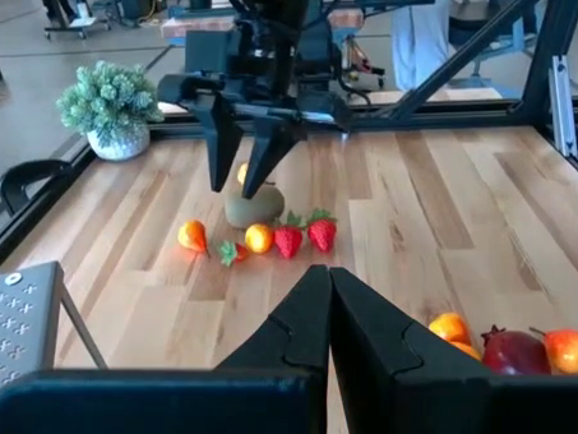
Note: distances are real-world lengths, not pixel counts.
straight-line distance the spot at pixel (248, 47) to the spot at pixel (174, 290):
10 in
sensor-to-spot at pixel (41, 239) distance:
21 in
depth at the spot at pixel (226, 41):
13 in
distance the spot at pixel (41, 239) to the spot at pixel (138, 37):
207 in
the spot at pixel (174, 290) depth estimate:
17 in
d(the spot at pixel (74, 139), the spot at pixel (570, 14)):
122 in
